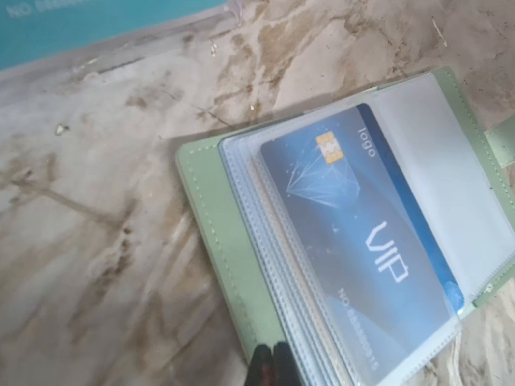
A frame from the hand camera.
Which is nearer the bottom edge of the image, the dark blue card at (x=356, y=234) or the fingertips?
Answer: The fingertips.
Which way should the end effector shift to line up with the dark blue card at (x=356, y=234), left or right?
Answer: Right.
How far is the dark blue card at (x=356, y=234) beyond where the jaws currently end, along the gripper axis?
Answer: 3.8 centimeters.
